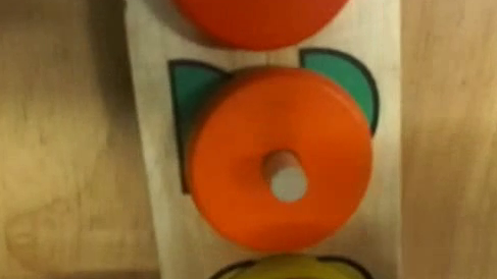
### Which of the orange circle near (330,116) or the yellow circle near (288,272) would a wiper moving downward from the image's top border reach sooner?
the orange circle

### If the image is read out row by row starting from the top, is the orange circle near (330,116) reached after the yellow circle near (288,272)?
no

